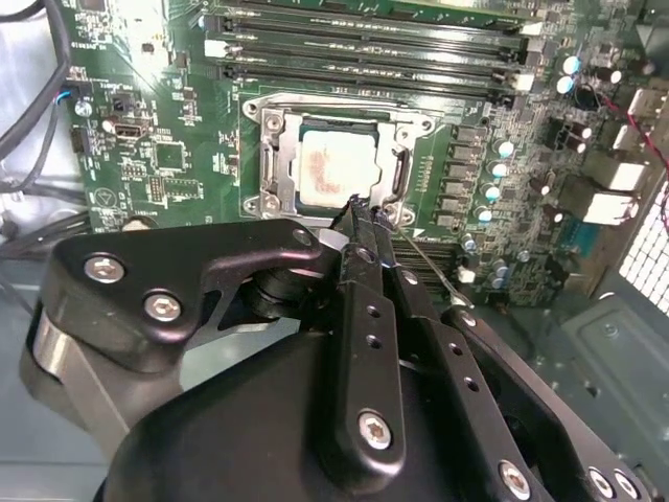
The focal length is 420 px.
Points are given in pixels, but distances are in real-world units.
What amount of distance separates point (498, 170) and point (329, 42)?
0.11 metres

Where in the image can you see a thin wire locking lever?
[436, 274]

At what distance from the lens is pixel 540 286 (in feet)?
0.93

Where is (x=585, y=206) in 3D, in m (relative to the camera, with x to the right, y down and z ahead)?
(0.138, -0.023, 0.225)

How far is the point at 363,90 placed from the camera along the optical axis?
21.4 cm

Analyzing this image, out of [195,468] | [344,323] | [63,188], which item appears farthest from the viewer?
[63,188]

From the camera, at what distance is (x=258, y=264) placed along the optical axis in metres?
0.10

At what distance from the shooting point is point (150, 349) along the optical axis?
65 mm

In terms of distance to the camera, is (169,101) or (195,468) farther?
(169,101)

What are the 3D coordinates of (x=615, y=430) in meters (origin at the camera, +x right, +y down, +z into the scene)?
(0.133, 0.085, 0.192)

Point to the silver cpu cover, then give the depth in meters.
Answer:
(274,157), 0.226 meters

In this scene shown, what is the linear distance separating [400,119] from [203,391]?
191mm

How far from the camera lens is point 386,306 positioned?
9.7 centimetres

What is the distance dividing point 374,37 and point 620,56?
0.13 meters

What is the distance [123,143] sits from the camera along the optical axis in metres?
0.23

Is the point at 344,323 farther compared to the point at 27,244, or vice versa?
the point at 27,244

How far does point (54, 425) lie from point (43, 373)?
0.14 m

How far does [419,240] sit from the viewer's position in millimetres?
261

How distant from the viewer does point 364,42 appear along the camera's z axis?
0.660 feet
